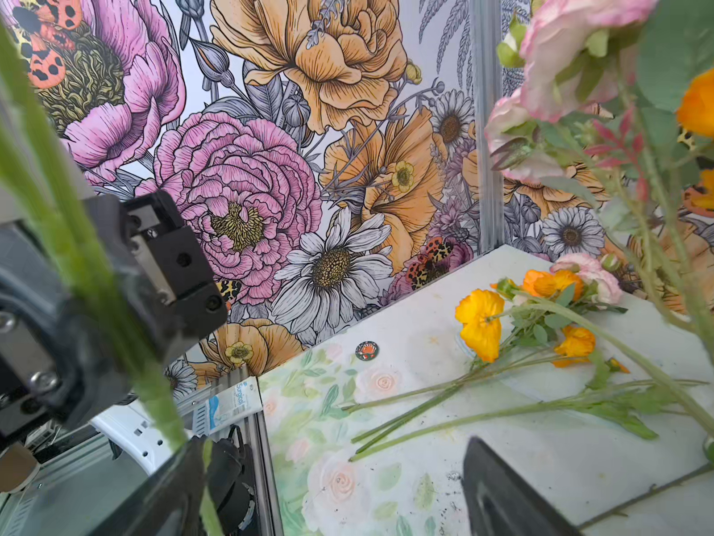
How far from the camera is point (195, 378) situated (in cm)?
66.2

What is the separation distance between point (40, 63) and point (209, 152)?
0.234 metres

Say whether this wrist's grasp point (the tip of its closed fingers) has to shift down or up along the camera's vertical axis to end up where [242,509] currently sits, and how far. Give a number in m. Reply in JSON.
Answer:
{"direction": "down", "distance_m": 0.269}

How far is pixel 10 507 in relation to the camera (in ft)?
1.755

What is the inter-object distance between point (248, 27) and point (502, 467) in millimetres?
622

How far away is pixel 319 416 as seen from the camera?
53.9 cm

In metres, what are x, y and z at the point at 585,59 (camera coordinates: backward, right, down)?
(-0.168, 0.115, -0.098)

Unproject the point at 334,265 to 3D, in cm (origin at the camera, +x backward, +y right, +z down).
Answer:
(-71.0, -5.8, -0.2)

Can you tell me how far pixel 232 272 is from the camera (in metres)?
0.618

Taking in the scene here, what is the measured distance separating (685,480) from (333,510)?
419mm

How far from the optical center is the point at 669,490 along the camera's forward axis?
1.164 ft

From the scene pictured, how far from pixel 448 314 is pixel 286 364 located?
1.237 ft

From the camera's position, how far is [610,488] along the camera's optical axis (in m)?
0.367

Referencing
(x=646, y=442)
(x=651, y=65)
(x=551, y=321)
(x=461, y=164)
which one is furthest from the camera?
(x=461, y=164)

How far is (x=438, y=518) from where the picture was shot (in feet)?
1.231

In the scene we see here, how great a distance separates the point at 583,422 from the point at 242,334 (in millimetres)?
634

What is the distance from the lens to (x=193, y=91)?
0.490 metres

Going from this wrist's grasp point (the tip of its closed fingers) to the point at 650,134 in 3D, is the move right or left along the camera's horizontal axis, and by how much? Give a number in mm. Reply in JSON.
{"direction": "right", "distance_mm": 147}

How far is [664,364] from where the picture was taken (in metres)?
0.478

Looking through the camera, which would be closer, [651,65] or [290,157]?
[651,65]

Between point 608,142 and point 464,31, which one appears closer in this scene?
point 608,142

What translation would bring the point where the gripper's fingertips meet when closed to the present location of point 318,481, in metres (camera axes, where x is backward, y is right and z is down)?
(-0.354, -0.052, 0.254)

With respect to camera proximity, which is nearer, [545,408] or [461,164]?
[545,408]

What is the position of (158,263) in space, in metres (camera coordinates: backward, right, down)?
(-0.130, -0.091, -0.001)

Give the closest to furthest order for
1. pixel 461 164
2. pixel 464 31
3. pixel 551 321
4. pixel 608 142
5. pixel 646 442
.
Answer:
1. pixel 608 142
2. pixel 646 442
3. pixel 551 321
4. pixel 464 31
5. pixel 461 164

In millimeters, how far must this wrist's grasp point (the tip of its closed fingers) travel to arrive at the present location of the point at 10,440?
116

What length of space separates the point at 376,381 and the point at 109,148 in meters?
0.596
